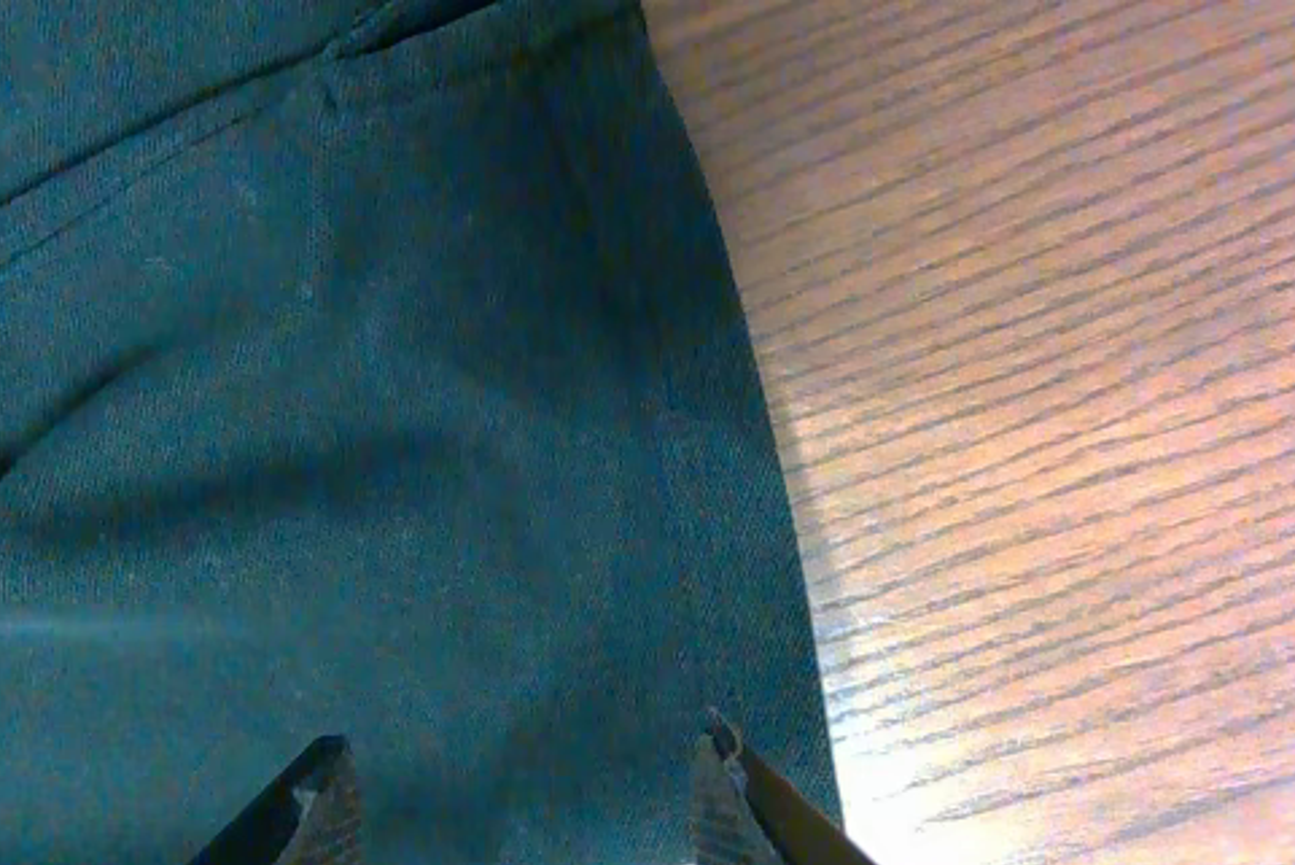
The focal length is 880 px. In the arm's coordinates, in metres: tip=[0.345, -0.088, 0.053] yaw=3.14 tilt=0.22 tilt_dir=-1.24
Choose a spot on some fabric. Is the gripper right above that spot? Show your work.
Fabric: pixel (219, 435)
Spot straight below the gripper: (547, 595)
Gap right in the image ≈ -0.058 m
Gap up in the image ≈ 0.029 m
Image right, in the arm's axes = (cos(yaw), sin(yaw)) = (cos(3.14), sin(3.14)) = (-1.000, 0.002)
Image up, in the arm's axes = (-sin(yaw), cos(yaw)) = (-0.002, -1.000)
Move = gap right * image right + gap up * image up = -0.058 * (-1.000, 0.002) + 0.029 * (-0.002, -1.000) = (0.058, -0.029) m
Target = tip + move = (0.345, -0.088) + (0.058, -0.029) = (0.403, -0.117) m
Length of the move = sqrt(0.058^2 + (-0.029)^2) = 0.065 m
Lined up (within 0.02 m)? 0.065 >= 0.02, so no
